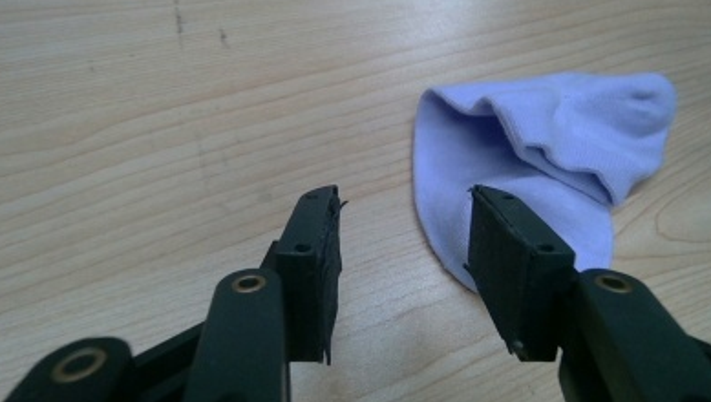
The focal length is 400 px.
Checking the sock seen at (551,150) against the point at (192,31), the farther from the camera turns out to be the point at (192,31).
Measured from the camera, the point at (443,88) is 0.17 m away.
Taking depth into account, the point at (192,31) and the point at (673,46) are 0.26 m apart.
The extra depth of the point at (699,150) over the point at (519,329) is 0.10 m.
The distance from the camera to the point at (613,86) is 0.17 m.
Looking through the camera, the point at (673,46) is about 0.22 m away.
